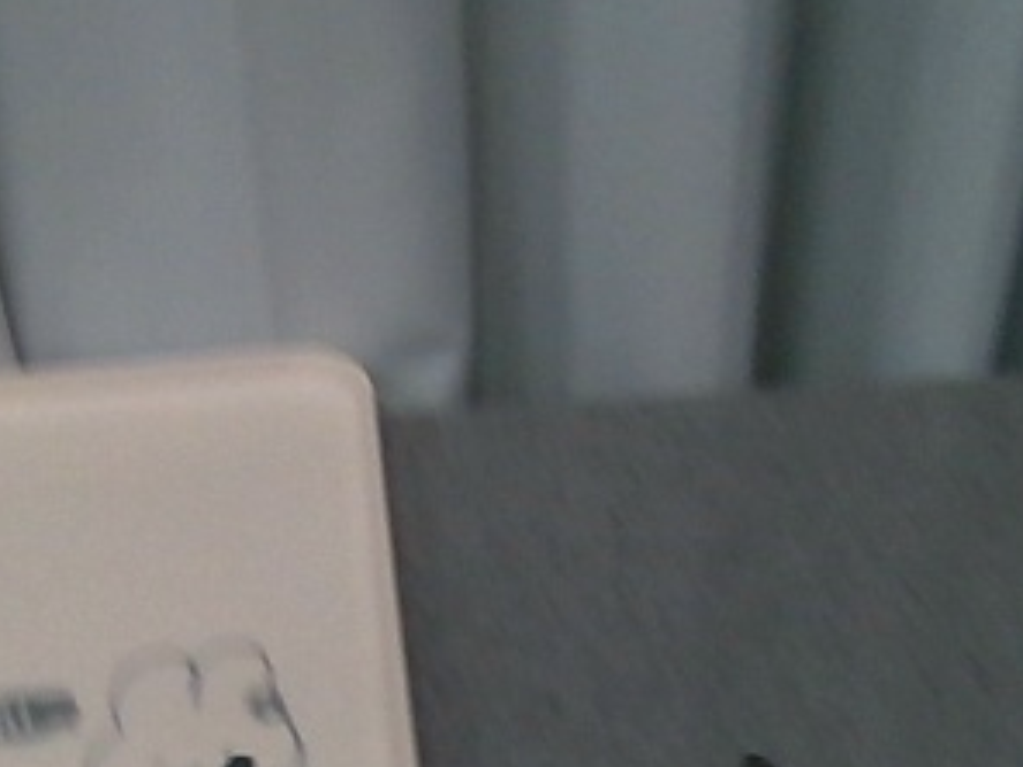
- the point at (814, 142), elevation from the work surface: 98 mm
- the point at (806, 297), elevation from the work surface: 37 mm
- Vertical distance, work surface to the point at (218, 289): 49 mm
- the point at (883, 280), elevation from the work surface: 38 mm
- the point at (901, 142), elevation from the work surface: 93 mm
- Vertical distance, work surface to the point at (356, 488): 0 mm
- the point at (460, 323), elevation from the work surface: 32 mm
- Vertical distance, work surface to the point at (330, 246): 67 mm
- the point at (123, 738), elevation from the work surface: 0 mm
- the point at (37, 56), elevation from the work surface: 144 mm
